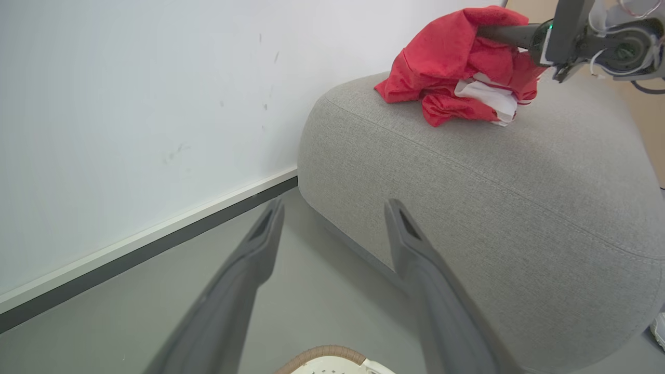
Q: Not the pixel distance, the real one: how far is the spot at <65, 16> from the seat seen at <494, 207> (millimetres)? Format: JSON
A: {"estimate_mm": 546}
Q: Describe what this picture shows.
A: A robot gripper's two fingers are in the foreground of a room with a rounded grey padded seat by a white wall, while another robot arm holds some cloth on top of the seat.
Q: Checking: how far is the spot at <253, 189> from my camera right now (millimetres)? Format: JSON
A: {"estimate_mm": 598}
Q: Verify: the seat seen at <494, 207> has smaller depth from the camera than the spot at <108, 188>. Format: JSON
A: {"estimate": true}
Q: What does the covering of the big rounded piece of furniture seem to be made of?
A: It seems to be made of woven fabric.
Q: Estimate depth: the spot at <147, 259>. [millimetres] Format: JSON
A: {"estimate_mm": 485}
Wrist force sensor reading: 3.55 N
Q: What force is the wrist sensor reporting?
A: The wrist sensor is reporting 3.55 N.
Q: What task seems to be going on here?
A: Picking up laundry or clothing
